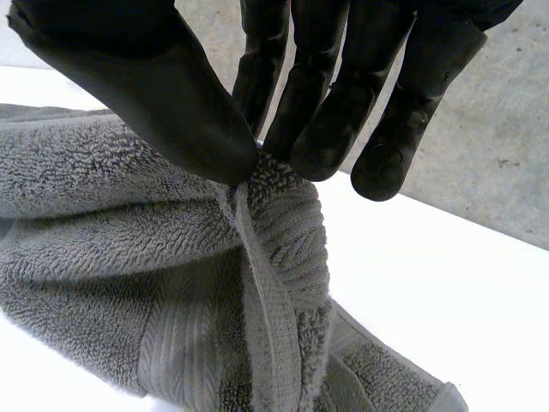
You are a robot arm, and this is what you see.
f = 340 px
Input: Pixel (518, 221) is how far from the camera in mm?
Output: Approximately 545 mm.
Input: What's the distance to pixel (228, 22) from the camera position in mm?
Output: Approximately 659 mm.
Input: Give me the range from the camera to pixel (464, 135). Report lengths in mm.
Output: Approximately 544 mm.
Input: Can you estimate how far pixel (233, 20) is from pixel (401, 134) in mm?
Output: Approximately 646 mm.
Input: Please tell me whether pixel (401, 134) or pixel (463, 95) is farther from the camera.
Output: Pixel (463, 95).
Input: Please determine how far apart pixel (464, 135) and pixel (463, 95) are. Report lengths in mm.
Output: Approximately 62 mm.
